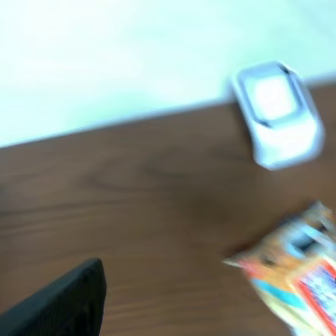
Prompt: Depth comparison between the bag at (301, 281) and the scanner at (277, 112): which is farther?
Response: the scanner

Prompt: In terms of distance from the camera, does the spot at (220, 75) exceed the spot at (122, 310)? Write 1 for yes and 0 for no.
Response: 1

Prompt: Find how much deeper the spot at (220, 80) is than the spot at (132, 228) in this image. [centimetres]
Response: 6.1 centimeters

Prompt: Where along the depth axis is the spot at (283, 172), counting from the camera, in centimetres?
Response: 41.3 centimeters

Prompt: So how far away from us is the spot at (250, 54) in this picture, in centimetres?
Response: 43.5 centimeters

Prompt: So how far is the spot at (220, 75) from the bag at (301, 281), in centimetres?
Response: 31.7 centimeters

Prompt: what depth is the spot at (4, 110) at
[centimetres]
Response: 47.7 centimeters

